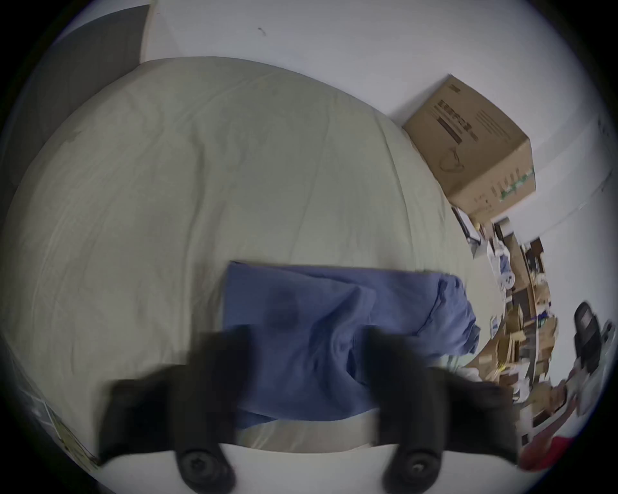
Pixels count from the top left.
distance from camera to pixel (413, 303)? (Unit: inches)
That's 10.2 inches.

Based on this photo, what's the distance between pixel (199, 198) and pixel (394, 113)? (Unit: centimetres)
Around 113.4 centimetres, point to point.

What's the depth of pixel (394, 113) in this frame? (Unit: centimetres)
Around 80.0 centimetres.

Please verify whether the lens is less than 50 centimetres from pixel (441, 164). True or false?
False

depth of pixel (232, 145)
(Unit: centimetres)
About 25.1 centimetres.

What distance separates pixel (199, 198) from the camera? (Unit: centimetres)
19.5 centimetres, roughly.

